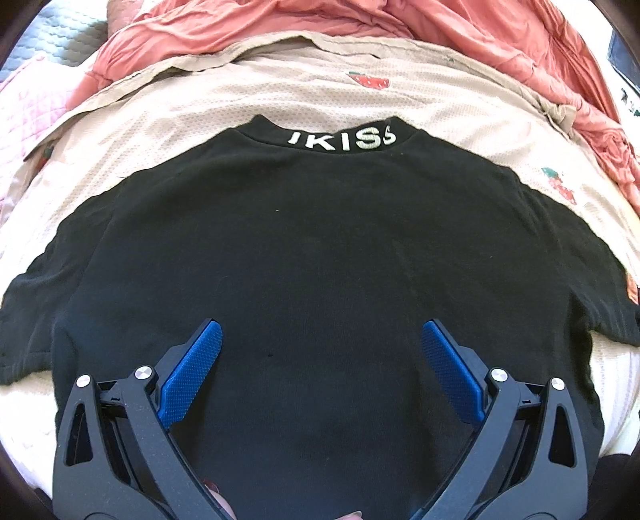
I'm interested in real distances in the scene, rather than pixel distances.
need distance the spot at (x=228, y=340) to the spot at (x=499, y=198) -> Looks like 223 millimeters.
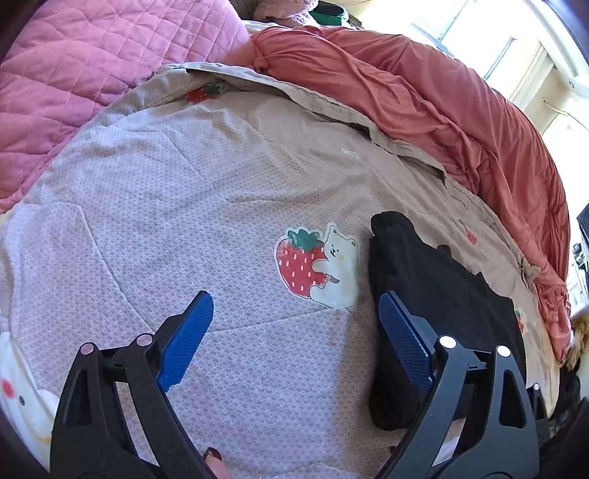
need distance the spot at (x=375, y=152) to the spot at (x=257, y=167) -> Looks like 263 millimeters.
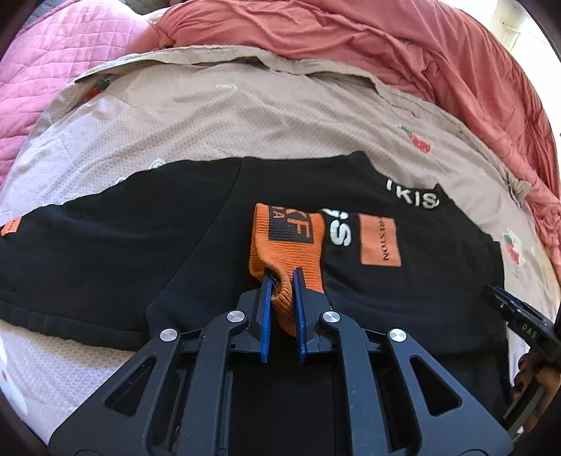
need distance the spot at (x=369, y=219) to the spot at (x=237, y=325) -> Looks like 141 millimeters.
